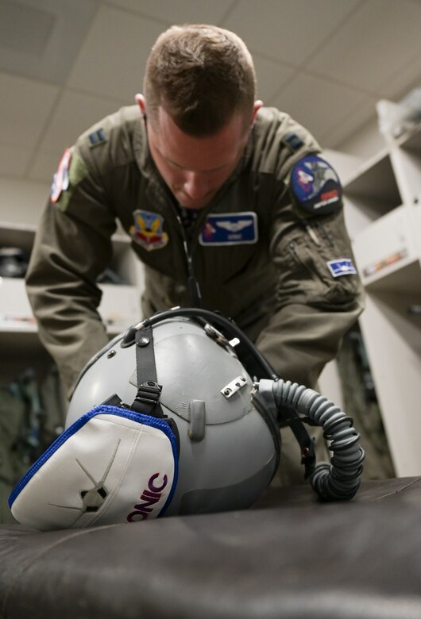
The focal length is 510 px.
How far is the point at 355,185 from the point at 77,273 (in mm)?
1585

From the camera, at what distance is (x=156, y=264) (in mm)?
1160

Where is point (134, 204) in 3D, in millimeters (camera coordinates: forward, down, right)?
(1076, -222, -160)

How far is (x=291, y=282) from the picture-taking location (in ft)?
3.15

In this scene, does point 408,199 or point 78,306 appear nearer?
point 78,306

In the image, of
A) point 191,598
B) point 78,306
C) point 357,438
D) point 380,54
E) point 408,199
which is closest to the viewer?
point 191,598

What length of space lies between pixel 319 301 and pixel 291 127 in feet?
1.28

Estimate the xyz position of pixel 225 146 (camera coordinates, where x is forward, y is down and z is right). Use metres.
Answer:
(0.85, -0.27, 0.02)

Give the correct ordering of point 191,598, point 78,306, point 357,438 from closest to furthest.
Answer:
point 191,598 < point 357,438 < point 78,306

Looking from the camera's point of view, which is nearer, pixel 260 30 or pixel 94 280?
pixel 94 280

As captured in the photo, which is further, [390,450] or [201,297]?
[390,450]

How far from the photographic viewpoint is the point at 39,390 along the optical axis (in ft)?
8.21

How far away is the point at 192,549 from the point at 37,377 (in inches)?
94.8

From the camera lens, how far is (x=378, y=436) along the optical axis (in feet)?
7.42

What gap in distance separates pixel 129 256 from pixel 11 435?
1009mm

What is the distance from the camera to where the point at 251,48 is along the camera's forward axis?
2.23 m

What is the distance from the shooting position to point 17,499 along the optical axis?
522 mm

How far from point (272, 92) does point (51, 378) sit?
1.79 m

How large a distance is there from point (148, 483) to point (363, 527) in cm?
23

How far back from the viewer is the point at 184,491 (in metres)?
0.57

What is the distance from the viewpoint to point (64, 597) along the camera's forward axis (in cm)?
31

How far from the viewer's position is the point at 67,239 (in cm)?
107

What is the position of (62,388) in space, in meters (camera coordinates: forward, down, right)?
(2.42, 0.37, -0.70)
